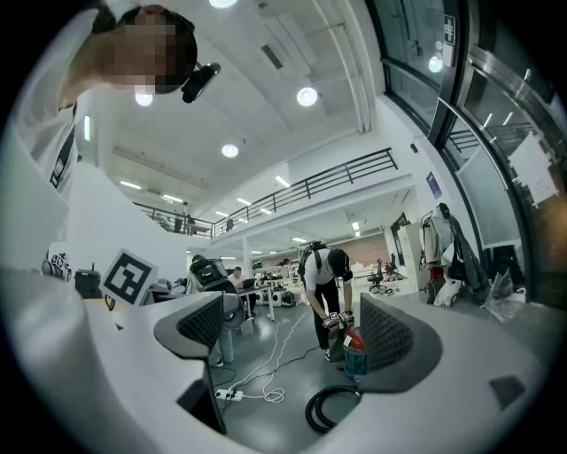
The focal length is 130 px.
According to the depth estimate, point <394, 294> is 2.89 m from the camera.
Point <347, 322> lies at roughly 1.04 m from the camera.
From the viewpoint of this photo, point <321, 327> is 1.28 m away.
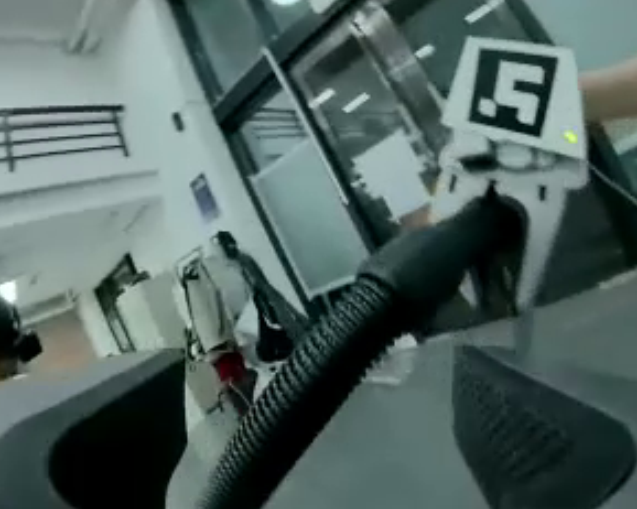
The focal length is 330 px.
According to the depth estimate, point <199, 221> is 3.33 m from the camera.
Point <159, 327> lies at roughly 3.66 m from the camera.
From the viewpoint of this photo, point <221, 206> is 3.07 m away.
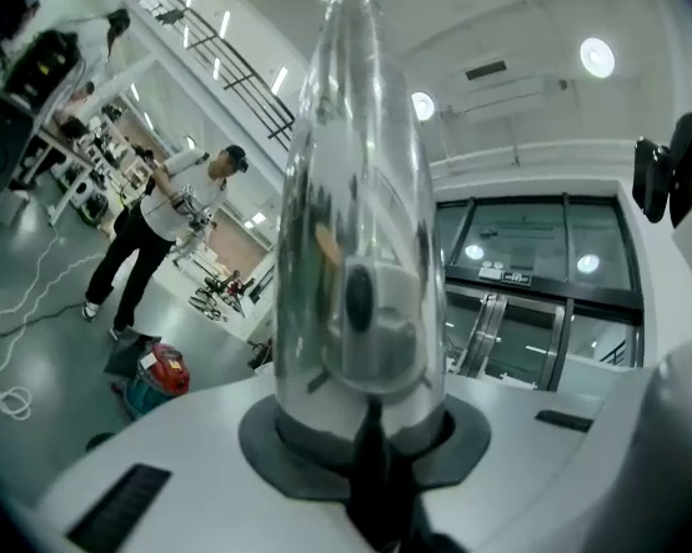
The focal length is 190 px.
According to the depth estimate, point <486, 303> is 1.96 m from the camera.
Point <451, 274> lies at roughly 2.48 m from the camera.
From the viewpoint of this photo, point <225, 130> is 2.28 m away.
